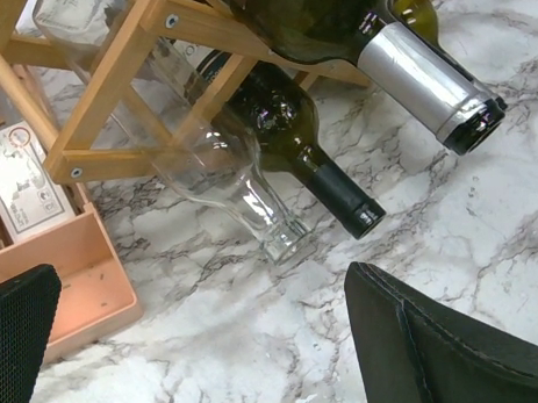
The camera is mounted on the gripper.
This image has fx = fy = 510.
**Question:** How far does the TCP still need to travel forward to reach the level of the bottle necks @ (338, 193)?
(A) 8.9 centimeters
(B) 16.3 centimeters
**Answer:** B

**Question:** how far left-right is the bottle necks @ (338, 193) relative to the hand
(A) right: 9.1 centimeters
(B) left: 9.1 centimeters
**Answer:** A

